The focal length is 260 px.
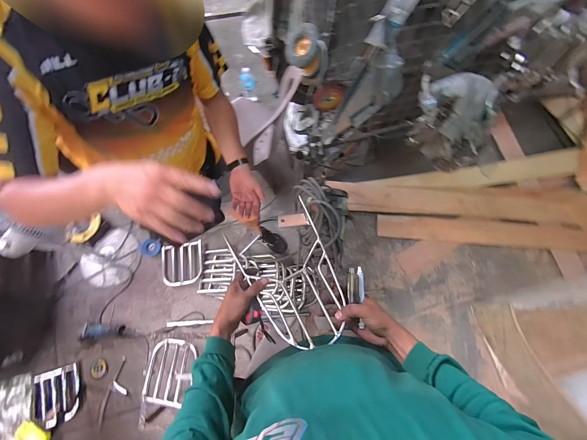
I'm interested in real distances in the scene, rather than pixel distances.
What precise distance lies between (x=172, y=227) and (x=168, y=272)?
133.6cm

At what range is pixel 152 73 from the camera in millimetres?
520

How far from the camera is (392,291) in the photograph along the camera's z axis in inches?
60.96

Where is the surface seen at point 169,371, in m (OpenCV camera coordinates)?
(-0.532, 0.646, 1.123)

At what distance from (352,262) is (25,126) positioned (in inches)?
57.49

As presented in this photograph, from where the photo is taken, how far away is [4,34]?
38.0 cm

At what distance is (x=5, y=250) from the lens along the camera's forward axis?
3.286 feet

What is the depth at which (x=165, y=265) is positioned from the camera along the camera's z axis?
1559mm

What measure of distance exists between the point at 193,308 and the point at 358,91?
138.2cm

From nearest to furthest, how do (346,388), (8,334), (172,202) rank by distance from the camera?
(346,388)
(172,202)
(8,334)

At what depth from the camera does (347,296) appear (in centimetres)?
55.1

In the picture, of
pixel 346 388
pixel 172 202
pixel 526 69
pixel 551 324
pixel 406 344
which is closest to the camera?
pixel 346 388

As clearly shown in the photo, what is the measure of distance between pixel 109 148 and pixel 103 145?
0.013 metres

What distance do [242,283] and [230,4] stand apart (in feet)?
7.528

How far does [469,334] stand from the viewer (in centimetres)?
147.4

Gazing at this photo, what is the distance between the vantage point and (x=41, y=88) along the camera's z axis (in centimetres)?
42.9

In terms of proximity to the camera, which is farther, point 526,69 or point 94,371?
point 94,371

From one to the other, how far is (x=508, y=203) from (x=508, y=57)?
0.977 meters

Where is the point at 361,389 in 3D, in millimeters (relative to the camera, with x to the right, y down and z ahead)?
(75, 187, 289)

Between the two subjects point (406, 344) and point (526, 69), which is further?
point (526, 69)

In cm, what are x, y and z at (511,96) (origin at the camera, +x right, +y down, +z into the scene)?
(108.0, -61.2, 130.1)

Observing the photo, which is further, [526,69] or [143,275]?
[143,275]

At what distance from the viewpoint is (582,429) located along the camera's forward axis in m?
1.006
